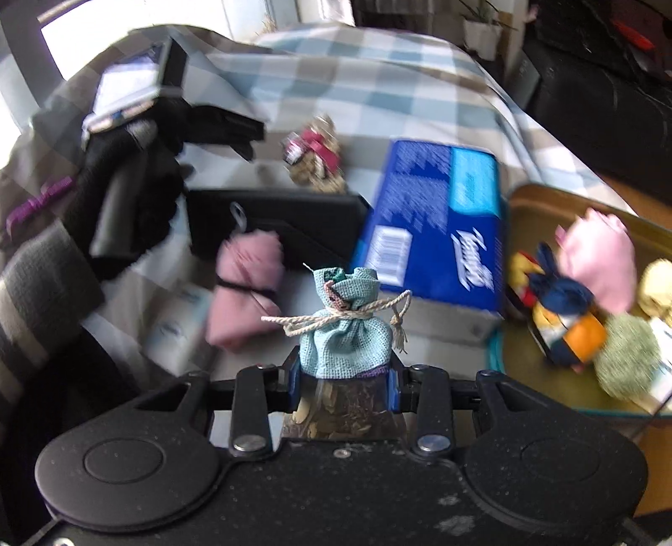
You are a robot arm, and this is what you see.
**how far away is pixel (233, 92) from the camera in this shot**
14.7 inches

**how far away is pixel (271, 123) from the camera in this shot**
15.1 inches

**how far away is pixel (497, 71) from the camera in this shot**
33.1 inches

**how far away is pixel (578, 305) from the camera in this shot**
6.8 inches

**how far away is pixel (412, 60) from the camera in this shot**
18.5 inches

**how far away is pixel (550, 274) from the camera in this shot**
7.6 inches

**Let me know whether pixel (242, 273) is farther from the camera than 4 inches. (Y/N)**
Y

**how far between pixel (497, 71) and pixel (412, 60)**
25.6 inches

